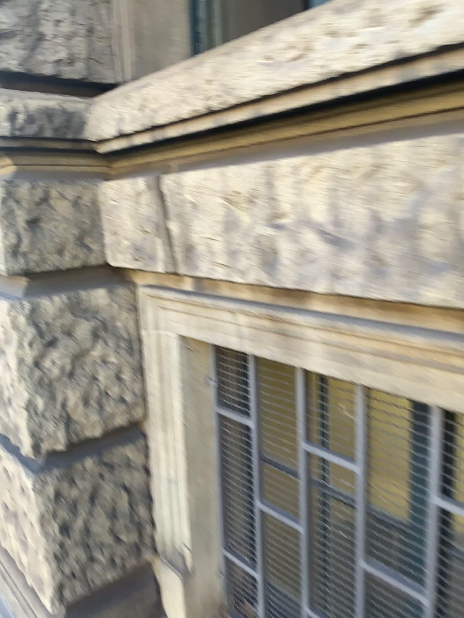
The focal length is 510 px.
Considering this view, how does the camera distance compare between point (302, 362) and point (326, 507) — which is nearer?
point (302, 362)

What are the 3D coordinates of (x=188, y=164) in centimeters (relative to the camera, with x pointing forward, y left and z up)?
(122, 10, 33)

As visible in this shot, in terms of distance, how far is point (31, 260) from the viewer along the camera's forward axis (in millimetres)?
1390

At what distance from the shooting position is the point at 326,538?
1331 millimetres

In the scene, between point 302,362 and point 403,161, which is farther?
point 302,362

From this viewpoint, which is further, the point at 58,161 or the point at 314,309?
the point at 58,161

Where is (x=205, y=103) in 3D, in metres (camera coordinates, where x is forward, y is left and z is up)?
(1.05, 0.05, 0.41)

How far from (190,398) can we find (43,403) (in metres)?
0.42

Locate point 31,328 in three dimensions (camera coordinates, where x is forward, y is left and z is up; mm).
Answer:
(1401, 544, -71)

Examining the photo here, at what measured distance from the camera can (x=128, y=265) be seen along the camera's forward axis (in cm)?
147

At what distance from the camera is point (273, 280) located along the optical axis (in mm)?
1009

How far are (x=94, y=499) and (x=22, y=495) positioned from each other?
0.25 meters

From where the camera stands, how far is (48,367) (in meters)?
1.44

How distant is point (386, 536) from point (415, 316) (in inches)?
24.5

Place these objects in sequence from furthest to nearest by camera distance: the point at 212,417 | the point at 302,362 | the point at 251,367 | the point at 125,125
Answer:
the point at 212,417 → the point at 251,367 → the point at 125,125 → the point at 302,362

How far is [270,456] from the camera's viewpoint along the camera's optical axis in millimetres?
1429

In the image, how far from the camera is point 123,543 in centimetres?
171

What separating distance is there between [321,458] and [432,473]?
13.2 inches

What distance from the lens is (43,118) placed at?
4.37ft

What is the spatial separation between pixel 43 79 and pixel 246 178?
28.6 inches

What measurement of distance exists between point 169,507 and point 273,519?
0.36m

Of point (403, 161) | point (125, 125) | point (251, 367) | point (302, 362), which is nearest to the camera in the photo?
point (403, 161)

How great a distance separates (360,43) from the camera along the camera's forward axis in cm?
75
